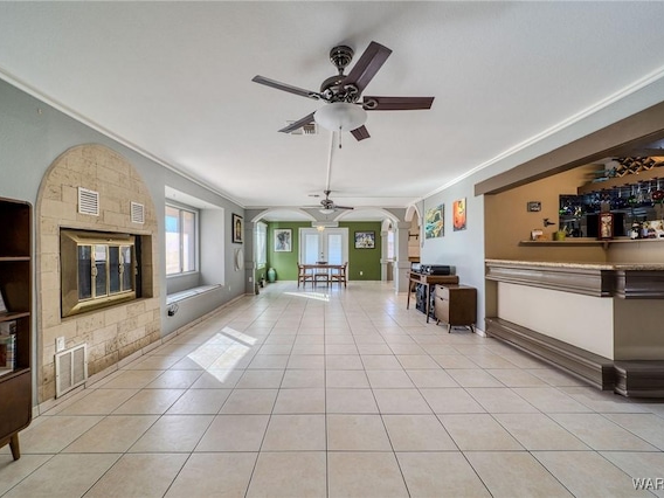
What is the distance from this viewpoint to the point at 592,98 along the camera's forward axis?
236 centimetres

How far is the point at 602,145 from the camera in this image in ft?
8.02

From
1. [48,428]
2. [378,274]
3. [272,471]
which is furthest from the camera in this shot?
[378,274]

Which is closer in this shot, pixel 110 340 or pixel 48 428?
pixel 48 428

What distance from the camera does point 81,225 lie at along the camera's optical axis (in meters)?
2.56

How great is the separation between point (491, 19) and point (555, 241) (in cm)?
361

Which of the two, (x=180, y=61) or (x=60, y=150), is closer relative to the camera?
(x=180, y=61)

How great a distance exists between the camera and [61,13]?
4.65ft

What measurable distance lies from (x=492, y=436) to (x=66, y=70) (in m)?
3.69

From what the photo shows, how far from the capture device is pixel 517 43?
1703 millimetres

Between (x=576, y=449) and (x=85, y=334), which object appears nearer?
(x=576, y=449)

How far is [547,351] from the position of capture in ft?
10.2

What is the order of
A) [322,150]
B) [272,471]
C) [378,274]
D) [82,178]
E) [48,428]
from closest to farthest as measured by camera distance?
[272,471]
[48,428]
[82,178]
[322,150]
[378,274]

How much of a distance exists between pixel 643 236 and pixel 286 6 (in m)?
4.88

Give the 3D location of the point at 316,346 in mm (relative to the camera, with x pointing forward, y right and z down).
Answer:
(3747, -212, 1247)

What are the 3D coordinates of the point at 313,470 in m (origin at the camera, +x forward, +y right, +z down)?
(1.66, -0.11, 1.25)

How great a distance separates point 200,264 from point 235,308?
1.18m

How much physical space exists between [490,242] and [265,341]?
338cm

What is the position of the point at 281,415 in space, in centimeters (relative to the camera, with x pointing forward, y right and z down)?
(219, -39, 125)

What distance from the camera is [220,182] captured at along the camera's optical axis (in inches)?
201

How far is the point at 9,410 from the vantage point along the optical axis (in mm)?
1624

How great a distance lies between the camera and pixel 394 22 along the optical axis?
153 centimetres

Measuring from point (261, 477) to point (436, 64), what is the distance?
2.65m
